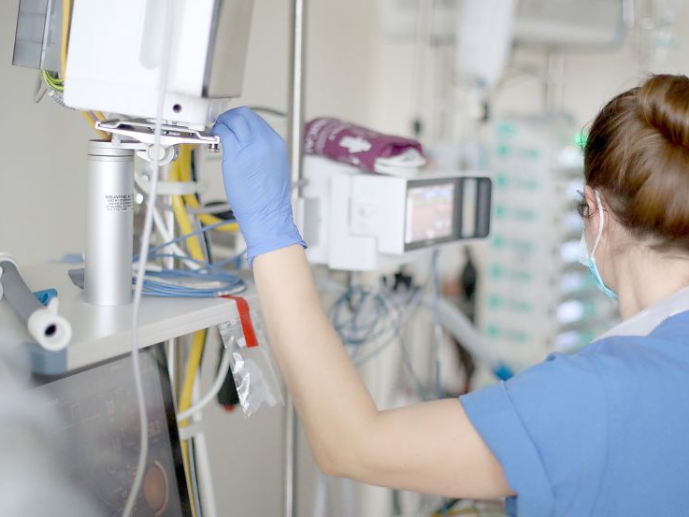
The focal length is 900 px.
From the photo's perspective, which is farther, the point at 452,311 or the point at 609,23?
the point at 609,23

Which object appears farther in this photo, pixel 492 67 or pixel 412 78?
pixel 412 78

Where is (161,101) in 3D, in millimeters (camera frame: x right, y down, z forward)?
(-197, -169, 978)

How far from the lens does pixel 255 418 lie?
251cm

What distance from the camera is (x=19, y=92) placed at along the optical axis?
1.64 meters

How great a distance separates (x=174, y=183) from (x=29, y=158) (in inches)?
18.7

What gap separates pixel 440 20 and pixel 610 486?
6.50 feet

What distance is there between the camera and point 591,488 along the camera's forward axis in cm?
103

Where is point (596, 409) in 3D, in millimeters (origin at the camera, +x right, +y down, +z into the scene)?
(285, 171, 1006)

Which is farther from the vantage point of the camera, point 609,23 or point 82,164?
point 609,23

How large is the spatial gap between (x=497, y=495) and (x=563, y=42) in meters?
2.09

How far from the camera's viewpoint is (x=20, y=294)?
3.22 ft

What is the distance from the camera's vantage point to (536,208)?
2825 mm

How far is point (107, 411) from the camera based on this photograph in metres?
1.09

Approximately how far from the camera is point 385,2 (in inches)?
103

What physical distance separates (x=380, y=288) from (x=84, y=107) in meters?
1.03

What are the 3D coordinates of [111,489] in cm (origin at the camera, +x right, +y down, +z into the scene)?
(-28, 28, 110)

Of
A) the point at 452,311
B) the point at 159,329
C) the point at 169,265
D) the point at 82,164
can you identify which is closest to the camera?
the point at 159,329

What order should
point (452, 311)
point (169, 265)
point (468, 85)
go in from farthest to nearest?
1. point (468, 85)
2. point (452, 311)
3. point (169, 265)

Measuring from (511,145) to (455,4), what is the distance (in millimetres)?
476

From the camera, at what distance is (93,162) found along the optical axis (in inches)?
42.9

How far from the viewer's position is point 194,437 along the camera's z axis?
147 cm

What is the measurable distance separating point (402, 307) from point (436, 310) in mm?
86
